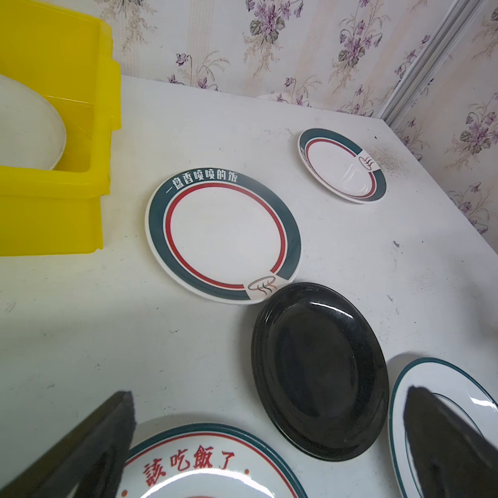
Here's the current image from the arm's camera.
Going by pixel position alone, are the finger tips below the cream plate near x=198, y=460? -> nope
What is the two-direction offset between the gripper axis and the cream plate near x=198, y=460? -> left 5.0 cm, down 12.8 cm
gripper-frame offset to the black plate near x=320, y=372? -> right 5.1 cm, down 14.3 cm, forward 13.4 cm
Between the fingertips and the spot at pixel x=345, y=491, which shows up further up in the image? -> the fingertips
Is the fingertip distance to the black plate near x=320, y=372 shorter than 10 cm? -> nope
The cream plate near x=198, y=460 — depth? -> 19.8 cm
